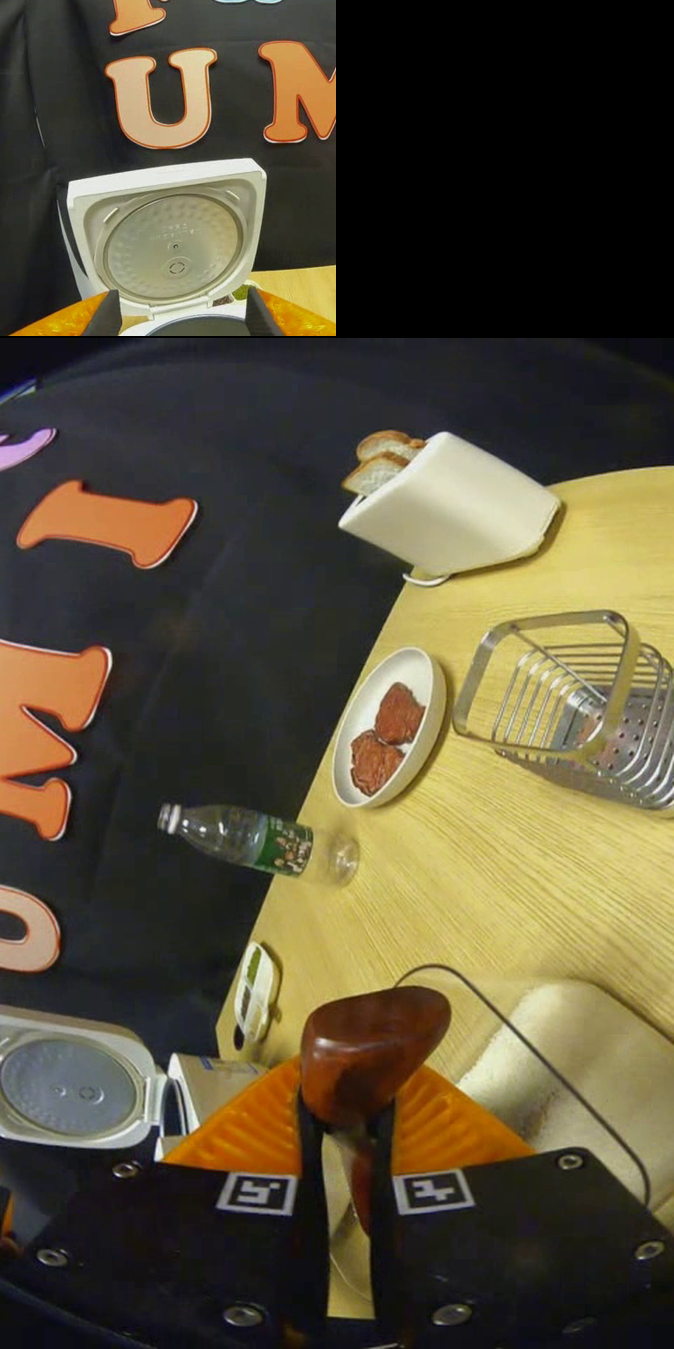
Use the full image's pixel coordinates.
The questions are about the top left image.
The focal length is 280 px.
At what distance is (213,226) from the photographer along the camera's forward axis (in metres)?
0.344

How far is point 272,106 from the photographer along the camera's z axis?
664 mm

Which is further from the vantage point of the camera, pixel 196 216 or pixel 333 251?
pixel 333 251

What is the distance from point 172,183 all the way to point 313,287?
53.9 centimetres

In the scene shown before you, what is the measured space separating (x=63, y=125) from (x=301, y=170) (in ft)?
2.474

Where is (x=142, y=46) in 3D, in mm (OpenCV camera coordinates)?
(-78, -408, 754)

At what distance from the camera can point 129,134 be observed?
0.810 meters

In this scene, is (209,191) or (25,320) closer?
(209,191)

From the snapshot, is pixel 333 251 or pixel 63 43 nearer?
pixel 333 251

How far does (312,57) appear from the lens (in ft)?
1.996

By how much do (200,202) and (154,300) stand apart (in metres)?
0.196

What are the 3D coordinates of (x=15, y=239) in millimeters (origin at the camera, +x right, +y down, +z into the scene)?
(-461, 237, 727)

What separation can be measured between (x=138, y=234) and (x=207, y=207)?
92 mm

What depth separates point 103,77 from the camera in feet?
2.708

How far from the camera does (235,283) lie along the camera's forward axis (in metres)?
0.387

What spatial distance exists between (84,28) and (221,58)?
0.500 m

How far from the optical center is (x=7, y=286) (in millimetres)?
646

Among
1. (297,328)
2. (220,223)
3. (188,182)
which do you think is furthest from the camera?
(220,223)

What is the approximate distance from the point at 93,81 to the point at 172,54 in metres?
0.277

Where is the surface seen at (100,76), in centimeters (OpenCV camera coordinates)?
(-21.8, -33.3, 83.0)

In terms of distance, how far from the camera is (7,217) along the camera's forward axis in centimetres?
70.9

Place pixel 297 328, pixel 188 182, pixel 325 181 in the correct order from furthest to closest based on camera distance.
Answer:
pixel 325 181 > pixel 188 182 > pixel 297 328

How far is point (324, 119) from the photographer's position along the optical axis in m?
0.629
